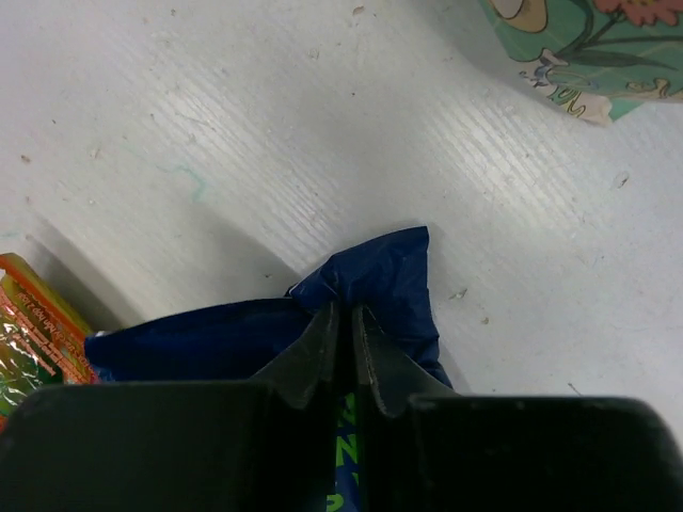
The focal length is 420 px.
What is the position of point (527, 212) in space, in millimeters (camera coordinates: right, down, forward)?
(60, -17, 140)

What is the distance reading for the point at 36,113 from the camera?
146 mm

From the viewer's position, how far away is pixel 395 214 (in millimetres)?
145

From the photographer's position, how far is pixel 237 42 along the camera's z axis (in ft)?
0.433

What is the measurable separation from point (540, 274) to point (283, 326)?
91mm

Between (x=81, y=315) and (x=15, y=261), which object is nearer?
(x=15, y=261)

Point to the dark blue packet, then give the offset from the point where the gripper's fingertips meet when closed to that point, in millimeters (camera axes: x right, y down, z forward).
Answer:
[374, 288], offset (9, -9, -9)

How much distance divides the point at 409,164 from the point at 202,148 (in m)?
0.071

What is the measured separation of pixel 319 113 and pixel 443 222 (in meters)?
0.055

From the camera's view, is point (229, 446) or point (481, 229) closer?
point (229, 446)

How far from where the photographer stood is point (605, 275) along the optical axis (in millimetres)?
145

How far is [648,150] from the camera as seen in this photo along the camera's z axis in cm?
13.1

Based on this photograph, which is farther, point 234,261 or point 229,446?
point 234,261

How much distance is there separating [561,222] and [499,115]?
0.136 ft

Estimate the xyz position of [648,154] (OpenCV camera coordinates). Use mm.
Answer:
(94, -34, 131)

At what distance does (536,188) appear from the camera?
13.7cm

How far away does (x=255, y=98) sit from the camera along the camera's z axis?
137mm

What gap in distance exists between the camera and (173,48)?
0.441 ft
